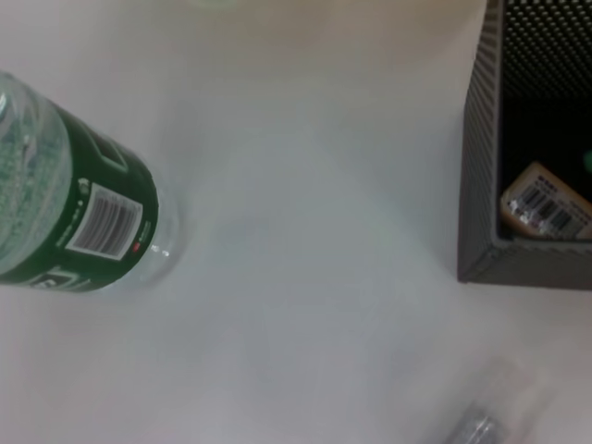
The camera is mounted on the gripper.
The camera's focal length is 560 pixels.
- Which object, pixel (x=51, y=65) or the eraser seen at (x=546, y=203), has more distance to the camera?
= pixel (x=51, y=65)
- What is the distance between the camera and pixel (x=339, y=238) (centimetres)? Just the number.
= 22.1
- What's the camera's distance to pixel (x=270, y=277) (centimetres)? Just the number.
= 22.3
- Quick sanity check: pixel (x=375, y=400) more than 10 centimetres out from the camera? Write 1 for yes and 0 for no.
= 1
- depth from camera for pixel (x=139, y=72)
In centimetres, please. Just the number.
= 25.3
- Is pixel (x=505, y=269) farther from the camera than pixel (x=178, y=225), or is it the other way around?
= pixel (x=178, y=225)
- What's the straight distance from pixel (x=178, y=225) over to the eraser seen at (x=546, y=203) (centimetres)? Just the number.
= 13.9
- Between pixel (x=339, y=238) and pixel (x=375, y=400), what's the distance (centimetres)? Just the number.
= 6.2
